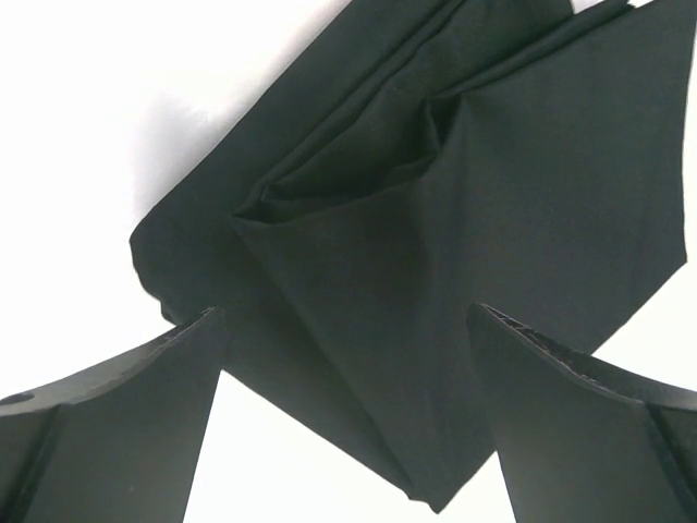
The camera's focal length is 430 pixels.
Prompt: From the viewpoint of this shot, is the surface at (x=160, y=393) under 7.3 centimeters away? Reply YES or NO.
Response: NO

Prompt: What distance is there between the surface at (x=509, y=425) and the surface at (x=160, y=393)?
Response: 9.0 centimeters

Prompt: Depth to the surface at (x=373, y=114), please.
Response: 17.1 centimeters

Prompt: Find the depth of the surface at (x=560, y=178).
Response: 21.0 centimeters

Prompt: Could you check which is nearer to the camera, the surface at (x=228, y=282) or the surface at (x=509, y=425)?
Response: the surface at (x=509, y=425)

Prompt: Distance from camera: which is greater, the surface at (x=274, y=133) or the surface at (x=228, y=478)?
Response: the surface at (x=228, y=478)

